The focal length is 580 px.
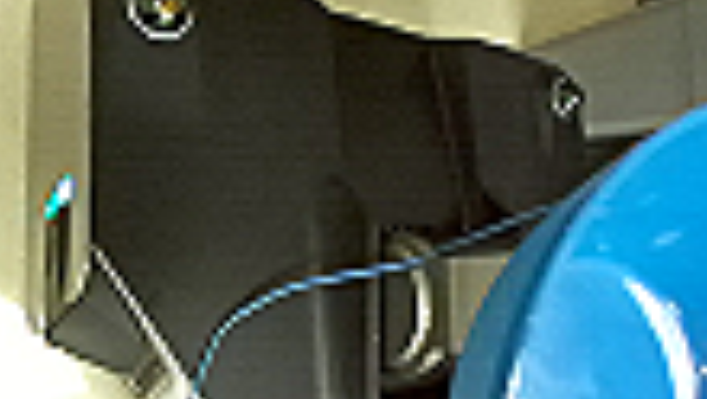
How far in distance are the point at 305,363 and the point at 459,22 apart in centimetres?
80.8

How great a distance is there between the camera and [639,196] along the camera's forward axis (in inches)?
6.45

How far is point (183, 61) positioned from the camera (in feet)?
1.597

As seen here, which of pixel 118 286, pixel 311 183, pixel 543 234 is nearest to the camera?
pixel 543 234

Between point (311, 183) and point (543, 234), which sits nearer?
point (543, 234)

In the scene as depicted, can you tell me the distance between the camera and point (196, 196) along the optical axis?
47.1cm

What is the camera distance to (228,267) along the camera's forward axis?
471mm

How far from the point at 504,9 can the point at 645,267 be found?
42.62 inches

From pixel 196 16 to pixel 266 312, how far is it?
0.847 ft

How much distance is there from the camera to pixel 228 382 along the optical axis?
455 millimetres

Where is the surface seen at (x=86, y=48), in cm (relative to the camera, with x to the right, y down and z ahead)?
(-20.5, -11.6, 44.8)

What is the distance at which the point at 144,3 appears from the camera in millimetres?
463

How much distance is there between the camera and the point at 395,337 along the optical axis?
1.597ft

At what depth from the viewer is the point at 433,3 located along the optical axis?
1062 millimetres

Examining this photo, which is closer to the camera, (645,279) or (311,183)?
(645,279)

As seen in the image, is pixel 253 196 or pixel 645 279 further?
pixel 253 196

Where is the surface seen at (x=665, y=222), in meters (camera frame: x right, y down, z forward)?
(0.093, 0.007, 0.174)

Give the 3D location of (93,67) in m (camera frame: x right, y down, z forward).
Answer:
(-0.199, -0.101, 0.447)

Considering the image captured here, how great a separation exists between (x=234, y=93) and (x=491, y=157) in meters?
0.328

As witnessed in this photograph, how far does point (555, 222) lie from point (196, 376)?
14.35 inches

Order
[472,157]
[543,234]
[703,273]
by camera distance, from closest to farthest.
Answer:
1. [543,234]
2. [703,273]
3. [472,157]

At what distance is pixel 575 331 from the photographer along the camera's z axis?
17.7 cm

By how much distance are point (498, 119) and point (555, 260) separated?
0.603 metres
